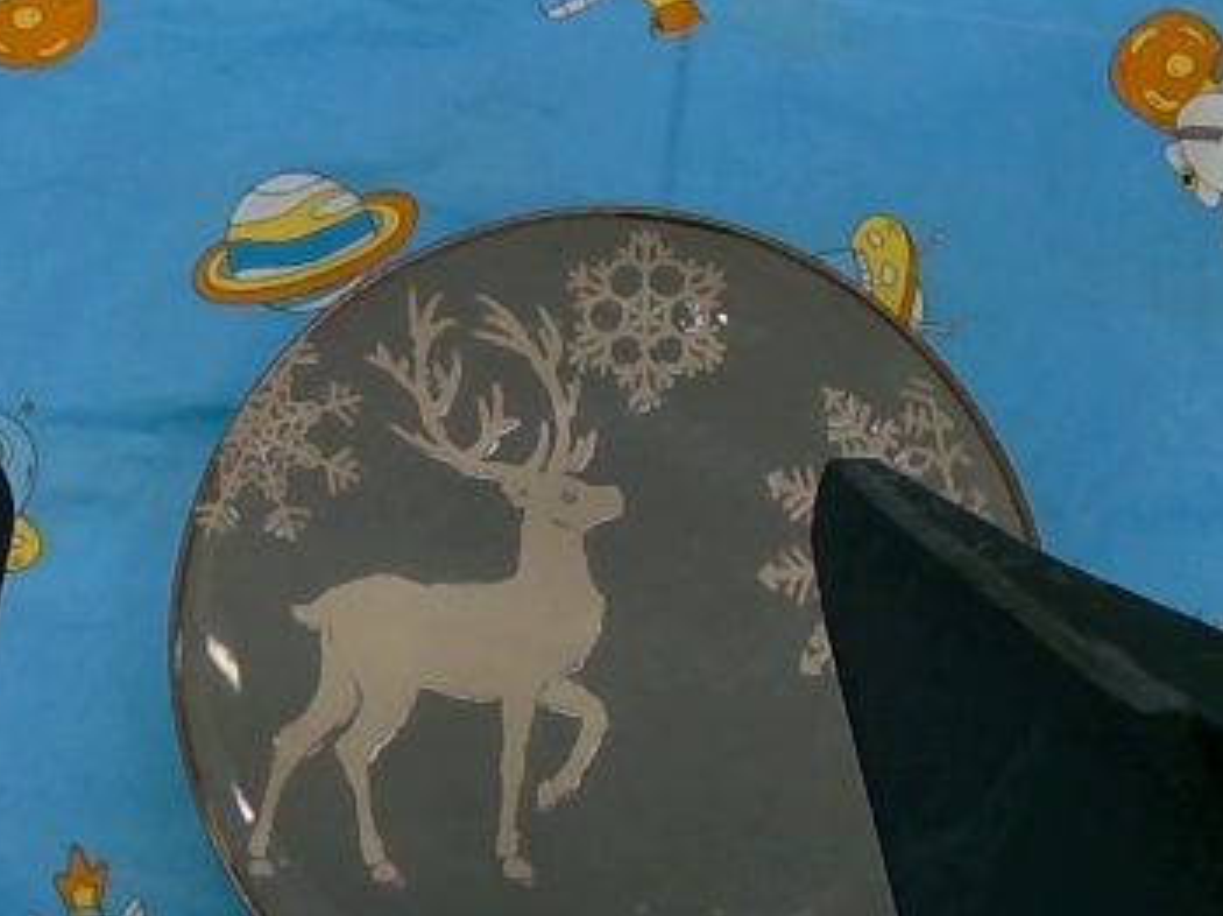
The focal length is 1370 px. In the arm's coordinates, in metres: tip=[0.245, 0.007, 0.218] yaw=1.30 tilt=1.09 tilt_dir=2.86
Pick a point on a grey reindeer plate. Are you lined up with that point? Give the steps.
Grey reindeer plate: at (567, 655)
Going straight down, the gripper lands at: (436, 561)
Offset right in the image ≈ 0.032 m
Offset up in the image ≈ -0.023 m
Image right, in the arm's axes = (cos(yaw), sin(yaw)) = (cos(1.30), sin(1.30)) = (0.267, 0.964)
Image up, in the arm's axes = (-sin(yaw), cos(yaw)) = (-0.964, 0.267)
Move = offset right * image right + offset up * image up = 0.032 * (0.267, 0.964) + (-0.023) * (-0.964, 0.267) = (0.031, 0.025) m
New position = tip + move = (0.245, 0.007) + (0.031, 0.025) = (0.276, 0.032) m
Distance to move = sqrt(0.031^2 + 0.025^2) = 0.040 m
Lined up (within 0.02 m)? 0.040 >= 0.02, so no
